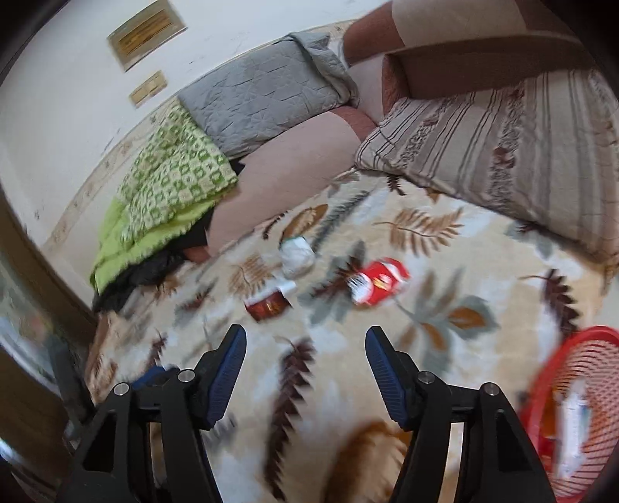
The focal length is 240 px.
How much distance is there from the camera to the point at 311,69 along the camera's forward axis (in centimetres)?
63.8

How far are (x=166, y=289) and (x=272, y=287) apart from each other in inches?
17.50

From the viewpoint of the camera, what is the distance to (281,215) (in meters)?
0.71

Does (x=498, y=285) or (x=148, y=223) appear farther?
(x=148, y=223)

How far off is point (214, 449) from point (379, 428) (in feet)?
0.73

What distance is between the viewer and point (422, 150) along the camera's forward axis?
0.47m

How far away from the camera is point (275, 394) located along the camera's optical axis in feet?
0.93

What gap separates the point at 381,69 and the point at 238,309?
33.42 inches

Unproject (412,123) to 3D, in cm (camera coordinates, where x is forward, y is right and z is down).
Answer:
(52.6, 29.7, -40.2)

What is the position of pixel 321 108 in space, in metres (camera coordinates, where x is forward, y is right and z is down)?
(0.725, 0.056, -0.578)

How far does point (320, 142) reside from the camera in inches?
27.00

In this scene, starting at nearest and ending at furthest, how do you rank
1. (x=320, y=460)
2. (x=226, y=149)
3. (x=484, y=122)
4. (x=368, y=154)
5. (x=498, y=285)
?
(x=320, y=460)
(x=498, y=285)
(x=484, y=122)
(x=368, y=154)
(x=226, y=149)

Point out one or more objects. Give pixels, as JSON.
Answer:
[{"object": "red basket", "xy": [580, 402]}]

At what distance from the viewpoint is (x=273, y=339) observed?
364 millimetres

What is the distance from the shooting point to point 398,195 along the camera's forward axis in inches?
18.54

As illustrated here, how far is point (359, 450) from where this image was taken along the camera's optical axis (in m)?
0.19

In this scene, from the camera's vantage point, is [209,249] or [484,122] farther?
[209,249]

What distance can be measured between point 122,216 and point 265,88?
28.67 inches
